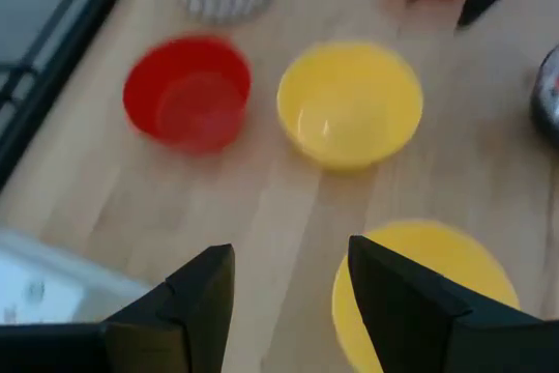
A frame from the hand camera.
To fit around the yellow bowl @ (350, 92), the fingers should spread 120 mm.
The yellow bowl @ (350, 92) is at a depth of 333 mm.
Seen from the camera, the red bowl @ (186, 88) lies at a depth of 356 mm.
